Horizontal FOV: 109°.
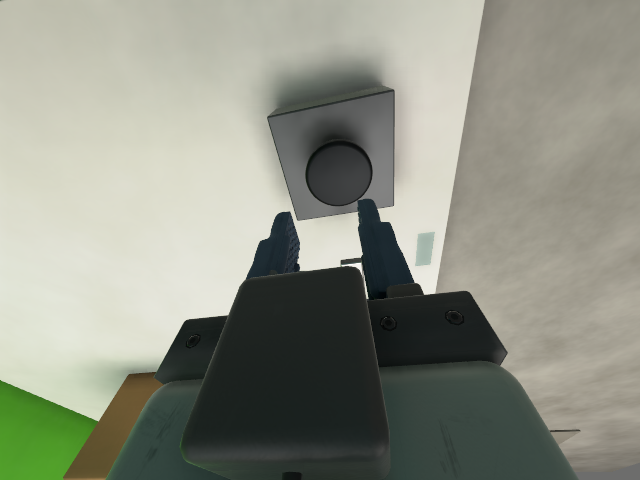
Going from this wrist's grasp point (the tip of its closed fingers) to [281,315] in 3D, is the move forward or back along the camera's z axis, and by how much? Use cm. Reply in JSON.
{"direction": "back", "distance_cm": 11.0}

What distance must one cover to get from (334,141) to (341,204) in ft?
0.204

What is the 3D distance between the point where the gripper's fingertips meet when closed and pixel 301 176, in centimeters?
11.5

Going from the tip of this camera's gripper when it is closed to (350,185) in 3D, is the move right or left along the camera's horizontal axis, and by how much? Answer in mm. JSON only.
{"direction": "right", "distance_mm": 25}

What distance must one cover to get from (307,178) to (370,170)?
0.199 ft

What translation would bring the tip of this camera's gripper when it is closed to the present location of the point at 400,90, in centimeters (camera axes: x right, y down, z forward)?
(8.1, -14.8, 8.8)

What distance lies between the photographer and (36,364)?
2.160ft

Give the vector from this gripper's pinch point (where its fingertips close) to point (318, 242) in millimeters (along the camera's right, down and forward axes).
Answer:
(-7, 16, 215)

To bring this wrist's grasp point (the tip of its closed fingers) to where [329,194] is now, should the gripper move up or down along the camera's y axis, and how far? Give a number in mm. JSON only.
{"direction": "up", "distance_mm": 35}

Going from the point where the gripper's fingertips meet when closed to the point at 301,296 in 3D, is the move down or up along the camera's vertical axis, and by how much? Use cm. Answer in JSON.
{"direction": "down", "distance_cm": 2.4}

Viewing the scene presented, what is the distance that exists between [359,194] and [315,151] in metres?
0.060

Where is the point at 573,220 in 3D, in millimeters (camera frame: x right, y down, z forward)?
(418, -32, 380)

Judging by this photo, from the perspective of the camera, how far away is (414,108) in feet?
0.840

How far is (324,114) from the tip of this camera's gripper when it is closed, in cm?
12.2

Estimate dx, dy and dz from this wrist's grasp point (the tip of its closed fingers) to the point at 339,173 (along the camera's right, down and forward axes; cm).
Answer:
(1.4, -5.2, 6.2)

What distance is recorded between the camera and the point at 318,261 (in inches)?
15.66

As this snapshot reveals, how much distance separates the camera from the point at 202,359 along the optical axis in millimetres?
68

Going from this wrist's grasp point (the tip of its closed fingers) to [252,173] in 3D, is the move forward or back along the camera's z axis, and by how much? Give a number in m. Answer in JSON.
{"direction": "forward", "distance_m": 0.147}

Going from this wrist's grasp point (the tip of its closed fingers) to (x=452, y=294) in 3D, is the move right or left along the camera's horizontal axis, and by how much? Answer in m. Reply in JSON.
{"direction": "right", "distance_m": 0.035}

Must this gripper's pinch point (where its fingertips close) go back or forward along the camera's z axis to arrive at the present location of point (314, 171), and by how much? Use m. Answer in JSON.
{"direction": "forward", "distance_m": 0.062}
